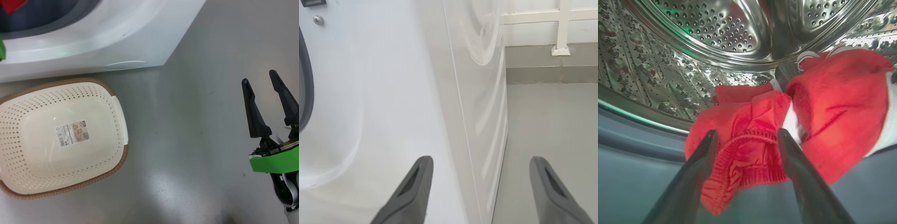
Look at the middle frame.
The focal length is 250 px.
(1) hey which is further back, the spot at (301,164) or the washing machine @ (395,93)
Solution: The spot at (301,164)
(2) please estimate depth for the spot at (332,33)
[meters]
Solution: 0.21 meters
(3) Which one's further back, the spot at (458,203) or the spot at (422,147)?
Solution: The spot at (458,203)
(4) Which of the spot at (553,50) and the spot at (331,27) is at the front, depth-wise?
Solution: The spot at (331,27)
